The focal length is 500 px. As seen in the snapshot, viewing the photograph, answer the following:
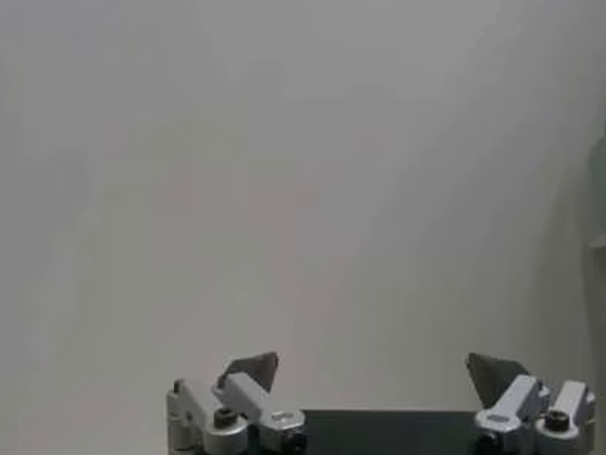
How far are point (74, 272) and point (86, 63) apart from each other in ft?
0.89

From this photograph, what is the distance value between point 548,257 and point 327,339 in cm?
33.1

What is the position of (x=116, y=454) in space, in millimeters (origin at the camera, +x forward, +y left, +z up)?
(615, 224, -274)

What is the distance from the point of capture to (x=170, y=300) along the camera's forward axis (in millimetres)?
643

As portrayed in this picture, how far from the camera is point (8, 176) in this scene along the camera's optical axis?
0.65 m

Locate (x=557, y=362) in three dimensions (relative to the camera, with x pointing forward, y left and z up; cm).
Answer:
(65.1, -35.2, -18.6)

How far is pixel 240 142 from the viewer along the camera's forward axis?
0.67 metres

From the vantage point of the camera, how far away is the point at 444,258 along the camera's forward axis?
66.6 cm

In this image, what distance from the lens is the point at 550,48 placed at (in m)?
0.72

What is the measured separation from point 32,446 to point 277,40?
594mm

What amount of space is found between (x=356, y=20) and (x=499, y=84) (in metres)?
0.23

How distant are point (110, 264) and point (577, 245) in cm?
63.0

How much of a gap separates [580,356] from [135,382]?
0.59m

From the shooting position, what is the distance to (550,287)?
0.67 m

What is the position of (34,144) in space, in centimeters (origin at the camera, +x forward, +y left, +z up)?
(66.1, 33.4, 10.3)

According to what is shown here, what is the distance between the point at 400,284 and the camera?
659 mm

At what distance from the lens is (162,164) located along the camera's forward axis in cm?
66.5

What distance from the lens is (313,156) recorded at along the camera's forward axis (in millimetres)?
677
